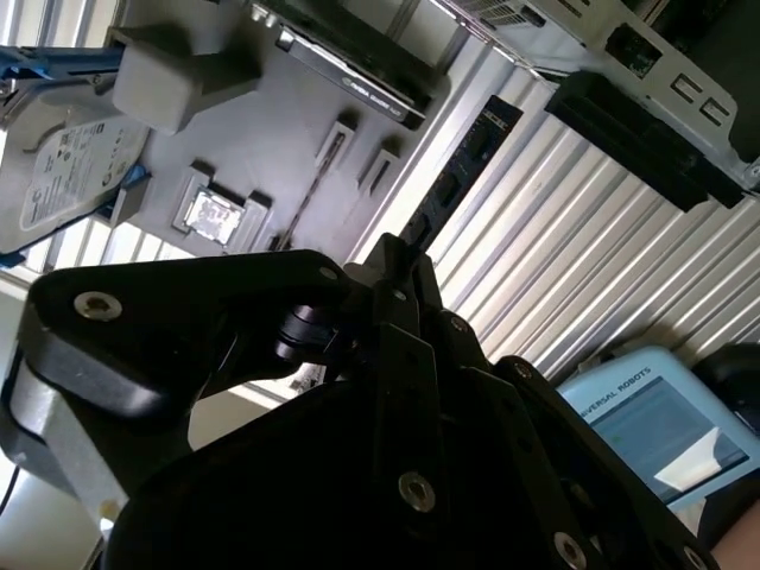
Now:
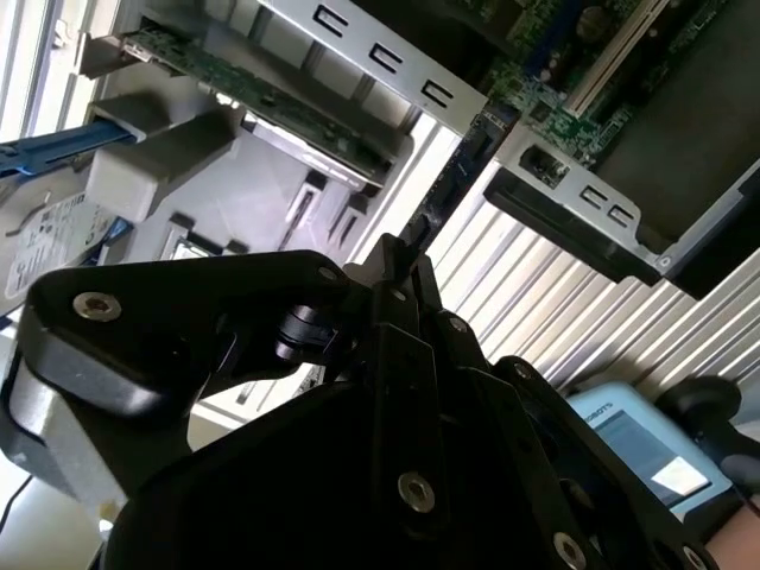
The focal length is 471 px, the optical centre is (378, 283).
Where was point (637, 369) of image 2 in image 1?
[674, 335]
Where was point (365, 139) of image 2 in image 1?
[403, 71]
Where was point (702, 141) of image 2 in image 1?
out of view
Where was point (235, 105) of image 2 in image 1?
[271, 20]
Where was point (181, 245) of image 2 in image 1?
[201, 193]
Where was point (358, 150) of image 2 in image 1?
[397, 80]
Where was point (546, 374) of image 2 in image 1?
[577, 342]
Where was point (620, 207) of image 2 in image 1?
[715, 101]
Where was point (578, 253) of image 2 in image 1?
[646, 176]
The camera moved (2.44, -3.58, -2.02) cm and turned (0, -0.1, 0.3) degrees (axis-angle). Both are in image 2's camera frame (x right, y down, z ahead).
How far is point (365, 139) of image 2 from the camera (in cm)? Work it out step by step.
Match in image 1: (403, 71)
Lens distortion: small
Corrected for the turn = (403, 71) rotated by (0, 0.1, -0.3) degrees = (403, 71)
Shift in y = 71 - 139 = -68 px
Pixels from centre = 71 - 283 = -212 px
Depth = (focal length * move down - pixels from centre * move ahead) / shift = (471 * (-3.58) - (-212) * (-2.02)) / (-68) = (-1686.18 - 428.24) / (-68) = -2114.42 / (-68) = 31.1 cm
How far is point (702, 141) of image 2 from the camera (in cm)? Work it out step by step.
Match in image 1: out of view, so can't triangulate
Depth ≈ 25.7 cm
